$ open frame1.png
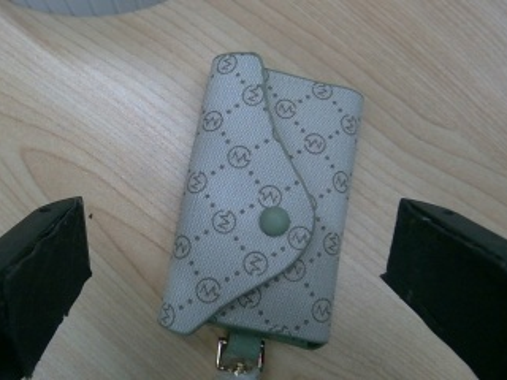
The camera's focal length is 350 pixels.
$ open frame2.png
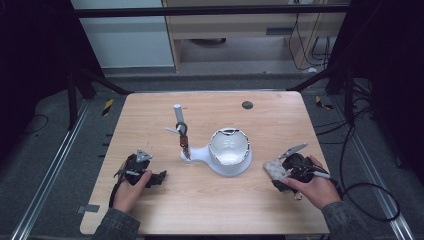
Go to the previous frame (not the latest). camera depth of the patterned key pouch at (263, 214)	12 centimetres.
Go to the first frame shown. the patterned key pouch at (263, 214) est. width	6 centimetres.
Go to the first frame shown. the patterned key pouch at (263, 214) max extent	10 centimetres.
